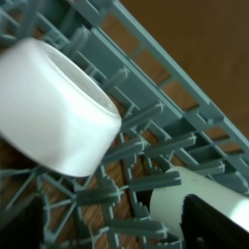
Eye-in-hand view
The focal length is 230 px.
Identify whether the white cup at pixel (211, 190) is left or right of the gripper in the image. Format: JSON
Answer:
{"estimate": "right"}
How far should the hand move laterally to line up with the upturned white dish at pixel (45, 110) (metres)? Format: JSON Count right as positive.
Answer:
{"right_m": -0.043}
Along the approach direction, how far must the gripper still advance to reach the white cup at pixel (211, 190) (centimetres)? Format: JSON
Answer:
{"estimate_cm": 10.2}
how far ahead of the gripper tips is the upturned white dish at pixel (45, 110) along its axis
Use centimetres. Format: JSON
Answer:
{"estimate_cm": 6.2}
